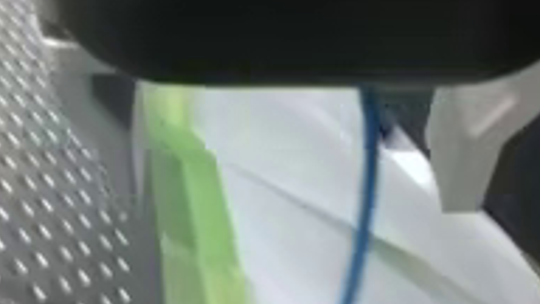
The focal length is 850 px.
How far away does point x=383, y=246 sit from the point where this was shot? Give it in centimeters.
62.3

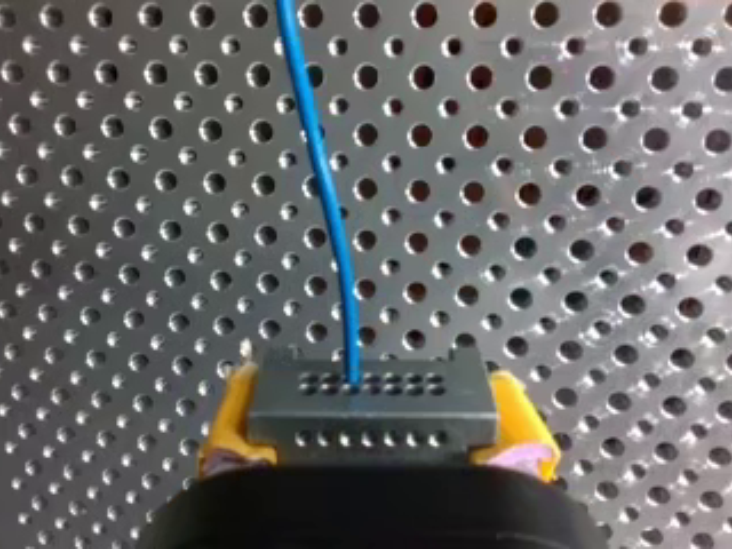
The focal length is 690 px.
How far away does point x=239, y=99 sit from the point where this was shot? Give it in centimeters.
26.4

